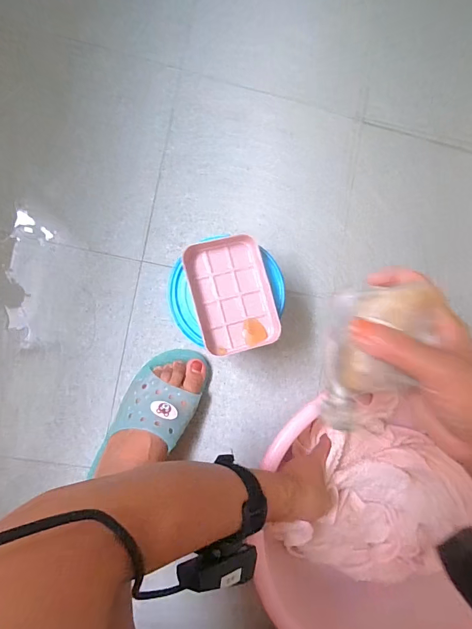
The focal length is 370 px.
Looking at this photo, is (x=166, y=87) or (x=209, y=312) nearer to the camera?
(x=209, y=312)

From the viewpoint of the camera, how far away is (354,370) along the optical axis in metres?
0.256

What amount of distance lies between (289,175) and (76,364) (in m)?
0.422

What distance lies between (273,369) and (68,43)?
56.8cm

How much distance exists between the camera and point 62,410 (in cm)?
52.2

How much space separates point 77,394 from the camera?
0.522 m

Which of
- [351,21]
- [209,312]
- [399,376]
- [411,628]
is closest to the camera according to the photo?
[399,376]

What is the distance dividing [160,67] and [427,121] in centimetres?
43.8

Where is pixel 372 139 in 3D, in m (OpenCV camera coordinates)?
(0.220, -0.282, 0.598)

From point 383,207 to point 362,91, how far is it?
19.2 cm

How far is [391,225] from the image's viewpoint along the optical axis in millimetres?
600

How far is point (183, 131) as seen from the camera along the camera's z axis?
552 mm

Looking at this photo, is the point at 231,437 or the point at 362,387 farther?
the point at 231,437

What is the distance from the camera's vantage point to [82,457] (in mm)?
521

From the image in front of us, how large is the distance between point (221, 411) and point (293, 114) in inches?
18.37

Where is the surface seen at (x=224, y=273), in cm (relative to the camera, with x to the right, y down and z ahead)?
(-1.3, -4.7, 42.6)

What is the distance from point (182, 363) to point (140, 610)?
1.285ft

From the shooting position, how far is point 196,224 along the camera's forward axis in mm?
552

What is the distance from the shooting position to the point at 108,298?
1.739 feet

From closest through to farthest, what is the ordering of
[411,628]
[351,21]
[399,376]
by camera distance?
[399,376] → [411,628] → [351,21]

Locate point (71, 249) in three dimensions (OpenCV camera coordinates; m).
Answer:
(-0.231, -0.091, 0.523)

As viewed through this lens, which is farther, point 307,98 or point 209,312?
point 307,98

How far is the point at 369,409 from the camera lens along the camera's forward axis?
1.732 ft
